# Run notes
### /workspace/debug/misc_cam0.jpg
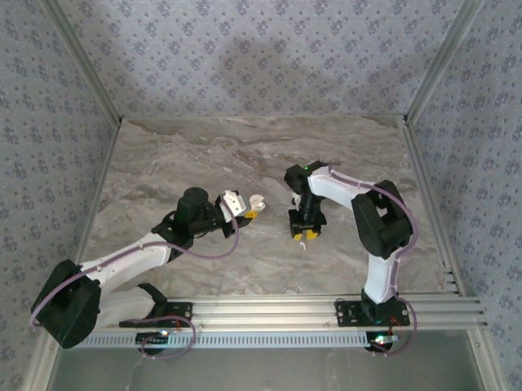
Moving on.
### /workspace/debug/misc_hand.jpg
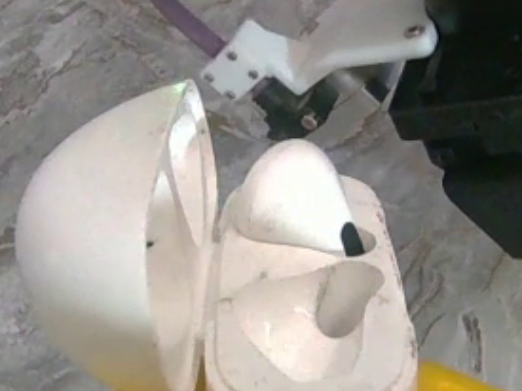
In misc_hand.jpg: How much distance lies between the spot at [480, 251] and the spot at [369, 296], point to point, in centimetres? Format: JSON {"result_cm": 23.2}
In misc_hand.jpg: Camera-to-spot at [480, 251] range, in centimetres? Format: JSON {"result_cm": 29.6}
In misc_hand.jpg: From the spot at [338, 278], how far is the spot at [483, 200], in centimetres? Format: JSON {"result_cm": 15.0}
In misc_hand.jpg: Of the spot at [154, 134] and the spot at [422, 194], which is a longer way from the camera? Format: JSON {"result": "spot at [422, 194]"}
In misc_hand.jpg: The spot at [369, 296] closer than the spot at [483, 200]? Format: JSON {"result": true}
